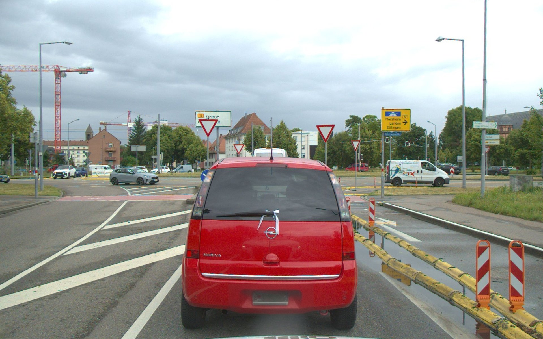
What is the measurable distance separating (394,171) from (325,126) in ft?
56.6

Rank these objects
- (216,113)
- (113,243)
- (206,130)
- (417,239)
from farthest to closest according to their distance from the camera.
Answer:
1. (216,113)
2. (206,130)
3. (417,239)
4. (113,243)

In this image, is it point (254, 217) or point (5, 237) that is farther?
point (5, 237)

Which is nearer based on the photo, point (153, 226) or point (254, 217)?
point (254, 217)

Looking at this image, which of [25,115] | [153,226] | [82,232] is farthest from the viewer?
[25,115]

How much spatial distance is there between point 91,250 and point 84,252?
0.21 meters

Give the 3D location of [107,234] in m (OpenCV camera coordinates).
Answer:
(-3.98, 1.52, 10.78)

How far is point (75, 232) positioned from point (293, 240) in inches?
354

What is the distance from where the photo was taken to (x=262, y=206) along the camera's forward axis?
392 cm

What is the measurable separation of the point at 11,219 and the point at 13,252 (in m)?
7.61

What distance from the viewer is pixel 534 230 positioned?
10584 mm

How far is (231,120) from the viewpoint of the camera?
2326 centimetres

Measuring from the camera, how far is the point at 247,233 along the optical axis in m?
3.91

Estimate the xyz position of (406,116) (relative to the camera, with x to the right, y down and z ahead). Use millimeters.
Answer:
(6685, -2471, 23375)

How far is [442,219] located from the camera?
13.3 metres

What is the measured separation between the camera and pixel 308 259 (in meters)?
3.89

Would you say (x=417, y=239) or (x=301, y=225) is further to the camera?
(x=417, y=239)

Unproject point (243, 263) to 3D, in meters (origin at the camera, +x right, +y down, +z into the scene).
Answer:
(-0.27, 0.78, 3.83)

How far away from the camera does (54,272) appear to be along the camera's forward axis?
22.3 ft

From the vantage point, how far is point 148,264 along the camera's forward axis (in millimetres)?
7235

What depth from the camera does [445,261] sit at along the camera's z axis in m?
7.30

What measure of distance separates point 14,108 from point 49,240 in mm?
28876

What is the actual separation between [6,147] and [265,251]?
35.8m
